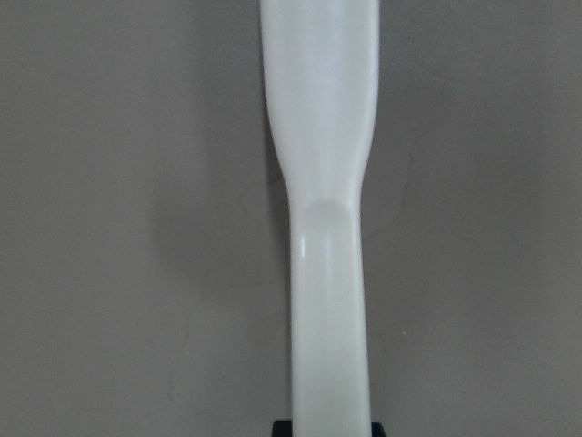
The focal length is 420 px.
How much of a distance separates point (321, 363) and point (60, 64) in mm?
186

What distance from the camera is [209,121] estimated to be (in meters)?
0.20

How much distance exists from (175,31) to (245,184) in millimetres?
79

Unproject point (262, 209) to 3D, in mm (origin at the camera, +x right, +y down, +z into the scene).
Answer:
(-15, -4, 206)

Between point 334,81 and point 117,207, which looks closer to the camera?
point 334,81

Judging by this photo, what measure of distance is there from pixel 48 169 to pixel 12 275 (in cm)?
5.9

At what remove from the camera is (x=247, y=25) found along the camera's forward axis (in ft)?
0.65

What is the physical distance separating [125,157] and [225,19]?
0.08 metres

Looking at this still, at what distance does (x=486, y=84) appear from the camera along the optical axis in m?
0.20

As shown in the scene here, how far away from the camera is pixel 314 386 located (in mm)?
131

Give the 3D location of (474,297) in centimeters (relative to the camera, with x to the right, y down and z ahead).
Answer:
(8.9, 3.9, 20.6)

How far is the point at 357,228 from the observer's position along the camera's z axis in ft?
0.47

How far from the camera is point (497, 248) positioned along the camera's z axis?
0.20 meters

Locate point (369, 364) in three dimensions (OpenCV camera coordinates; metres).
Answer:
(0.039, 0.074, 0.212)

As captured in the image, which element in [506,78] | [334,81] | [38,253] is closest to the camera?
[334,81]

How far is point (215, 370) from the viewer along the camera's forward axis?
216mm

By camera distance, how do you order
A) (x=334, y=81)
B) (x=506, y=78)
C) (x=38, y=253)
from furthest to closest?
(x=38, y=253), (x=506, y=78), (x=334, y=81)

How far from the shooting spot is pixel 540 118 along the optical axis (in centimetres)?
19.5

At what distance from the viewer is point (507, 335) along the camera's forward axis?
0.21 metres

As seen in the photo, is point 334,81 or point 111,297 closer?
point 334,81

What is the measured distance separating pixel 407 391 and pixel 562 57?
17.5 cm

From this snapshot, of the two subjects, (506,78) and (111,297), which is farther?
(111,297)

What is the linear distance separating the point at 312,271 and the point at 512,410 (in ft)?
0.49
